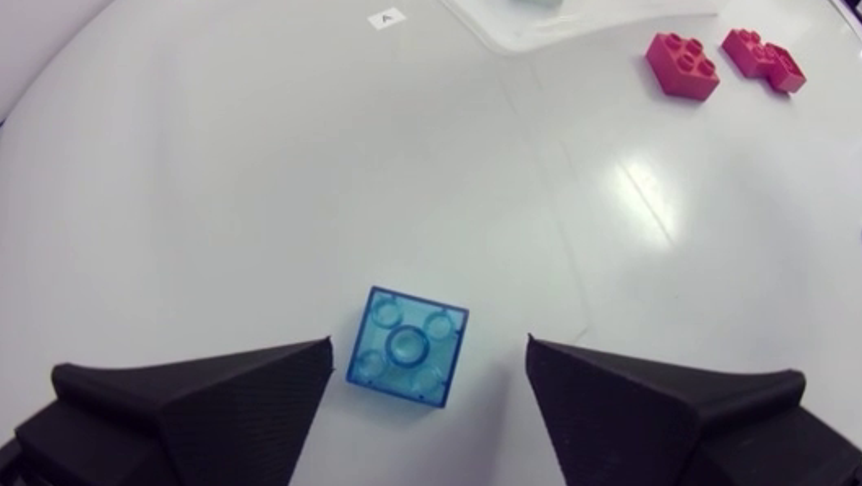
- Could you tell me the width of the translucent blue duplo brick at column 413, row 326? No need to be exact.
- Roughly 0.03 m.
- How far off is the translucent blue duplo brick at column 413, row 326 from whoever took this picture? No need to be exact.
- Roughly 0.11 m.
